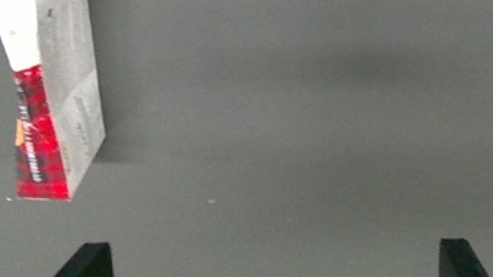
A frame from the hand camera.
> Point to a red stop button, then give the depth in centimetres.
Not visible
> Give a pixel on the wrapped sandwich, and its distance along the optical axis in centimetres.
Wrapped sandwich not visible
> Point to the red cookie box.
(38, 52)
